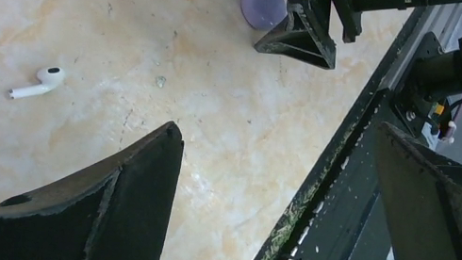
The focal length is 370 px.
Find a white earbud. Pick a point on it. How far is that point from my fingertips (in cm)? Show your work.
Where the fingertips would meet: at (277, 131), depth ≈ 14.9 cm
White earbud: at (40, 81), depth ≈ 23.4 cm
Ahead = object depth − fingertip depth = 23.4 − 14.9 = 8.5 cm
Right of the fingertips ≈ -15.2 cm
Down from the fingertips ≈ -2.1 cm
Straight-line distance = √(ahead² + right² + down²) = √(8.5² + (-15.2)² + (-2.1)²) = 17.5 cm
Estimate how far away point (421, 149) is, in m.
0.112
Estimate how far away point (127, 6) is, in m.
0.284
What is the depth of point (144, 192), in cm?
10.7
